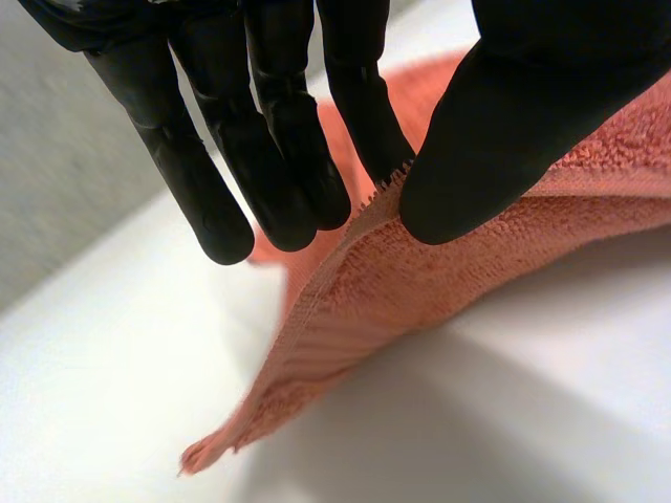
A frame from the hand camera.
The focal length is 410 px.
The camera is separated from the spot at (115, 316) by 35.3 cm.
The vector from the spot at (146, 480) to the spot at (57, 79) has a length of 54.5 cm.
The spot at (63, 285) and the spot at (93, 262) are 4.6 cm apart.
